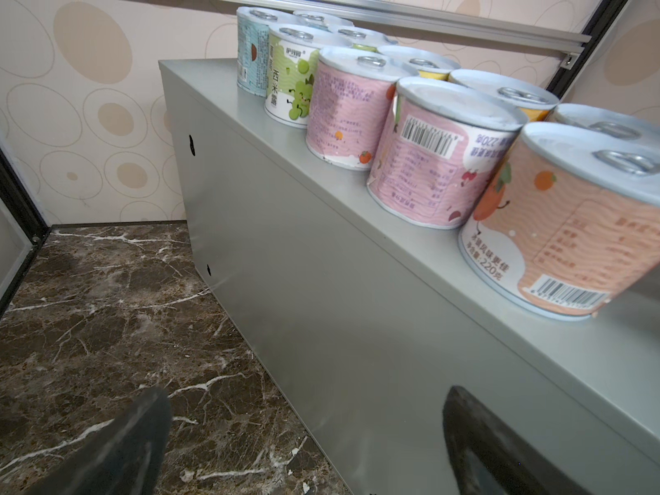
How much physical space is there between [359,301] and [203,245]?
1.095 ft

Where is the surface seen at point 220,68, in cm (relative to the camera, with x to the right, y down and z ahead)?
(-13.8, -20.7, 33.2)

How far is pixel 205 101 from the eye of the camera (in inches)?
10.51

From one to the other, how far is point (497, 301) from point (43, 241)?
30.38 inches

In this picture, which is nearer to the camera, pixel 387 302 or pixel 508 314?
pixel 508 314

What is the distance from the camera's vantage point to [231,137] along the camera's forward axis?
0.831ft

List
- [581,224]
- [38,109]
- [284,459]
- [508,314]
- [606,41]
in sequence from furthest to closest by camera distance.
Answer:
[606,41] → [38,109] → [284,459] → [508,314] → [581,224]

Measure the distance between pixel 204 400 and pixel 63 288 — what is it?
33.5 cm

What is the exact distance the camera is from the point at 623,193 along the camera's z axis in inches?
4.30

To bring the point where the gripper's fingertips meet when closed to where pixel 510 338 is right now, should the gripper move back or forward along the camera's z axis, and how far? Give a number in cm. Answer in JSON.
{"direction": "forward", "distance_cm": 4.4}

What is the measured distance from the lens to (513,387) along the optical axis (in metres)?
0.145

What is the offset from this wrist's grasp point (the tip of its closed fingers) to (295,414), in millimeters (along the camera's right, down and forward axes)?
(-43, 180, 313)

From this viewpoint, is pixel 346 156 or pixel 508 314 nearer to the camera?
pixel 508 314

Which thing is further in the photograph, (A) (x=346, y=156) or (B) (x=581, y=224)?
(A) (x=346, y=156)

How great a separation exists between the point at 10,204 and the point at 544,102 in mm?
832

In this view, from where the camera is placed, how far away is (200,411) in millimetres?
381

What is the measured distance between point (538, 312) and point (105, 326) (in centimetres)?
56.3

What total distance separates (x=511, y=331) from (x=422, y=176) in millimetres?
85

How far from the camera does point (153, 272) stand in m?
0.520

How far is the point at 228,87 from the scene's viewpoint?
29.3cm

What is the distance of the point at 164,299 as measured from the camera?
487 mm

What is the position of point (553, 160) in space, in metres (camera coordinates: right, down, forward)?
(0.089, -0.033, 0.121)

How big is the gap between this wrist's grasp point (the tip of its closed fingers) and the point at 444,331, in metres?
0.101

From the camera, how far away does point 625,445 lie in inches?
4.78

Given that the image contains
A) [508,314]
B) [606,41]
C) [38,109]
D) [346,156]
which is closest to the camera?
[508,314]

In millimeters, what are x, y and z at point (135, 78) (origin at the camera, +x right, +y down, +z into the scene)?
(-349, -283, 464)

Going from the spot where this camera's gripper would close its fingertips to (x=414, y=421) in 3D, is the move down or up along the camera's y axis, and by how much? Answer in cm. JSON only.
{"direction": "down", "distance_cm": 6.9}
